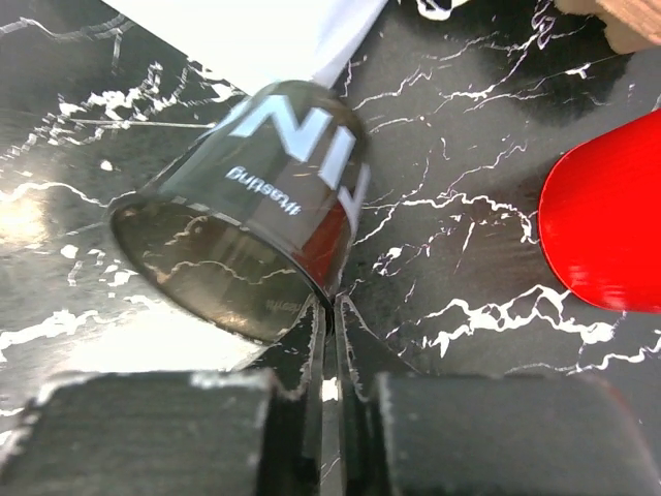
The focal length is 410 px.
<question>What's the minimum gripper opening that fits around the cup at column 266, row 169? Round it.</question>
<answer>Around 0.07 meters, I'd say.</answer>
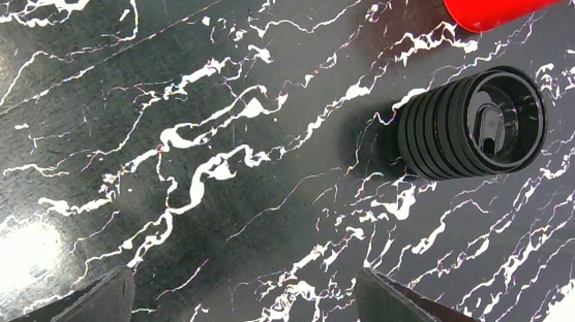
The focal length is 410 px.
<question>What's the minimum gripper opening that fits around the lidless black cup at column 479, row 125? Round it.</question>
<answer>Around 0.09 meters, I'd say.</answer>
